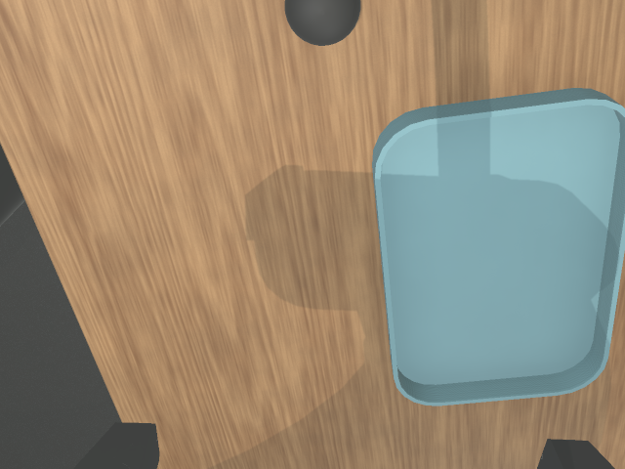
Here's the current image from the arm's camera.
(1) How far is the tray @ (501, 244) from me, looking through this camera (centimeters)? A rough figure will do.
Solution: 43 cm.
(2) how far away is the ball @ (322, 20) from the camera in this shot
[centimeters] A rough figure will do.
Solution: 31 cm.
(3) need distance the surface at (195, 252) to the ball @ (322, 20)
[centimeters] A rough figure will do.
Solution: 20 cm.
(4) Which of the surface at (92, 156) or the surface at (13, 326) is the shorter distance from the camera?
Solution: The surface at (92, 156).
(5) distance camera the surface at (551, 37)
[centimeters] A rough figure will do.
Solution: 36 cm.
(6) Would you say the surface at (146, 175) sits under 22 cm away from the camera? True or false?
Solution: False.
